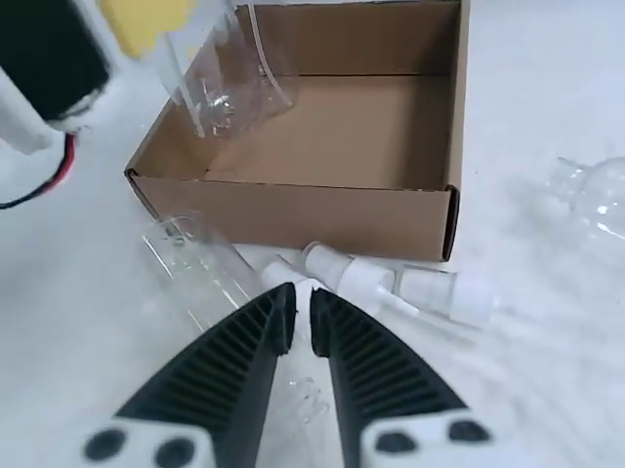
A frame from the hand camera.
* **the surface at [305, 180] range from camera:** 322 mm
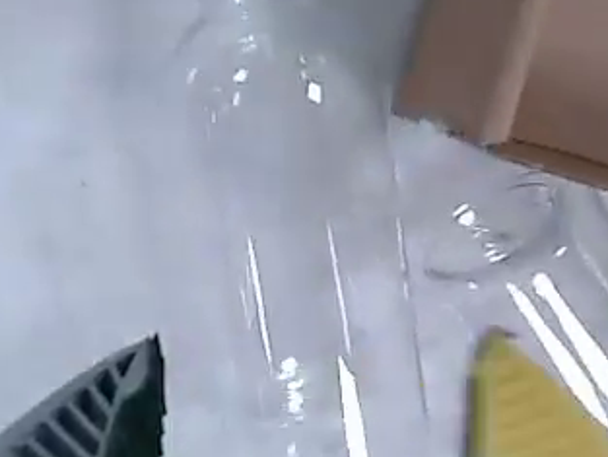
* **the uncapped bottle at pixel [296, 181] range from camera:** 192 mm
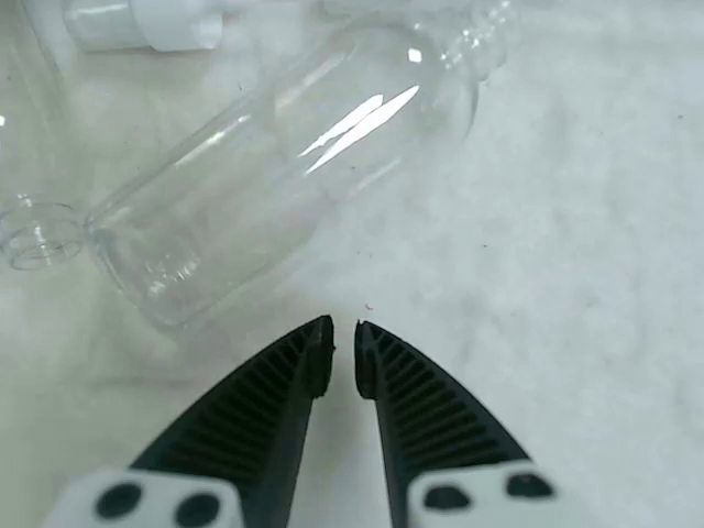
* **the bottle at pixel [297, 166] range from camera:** 187 mm
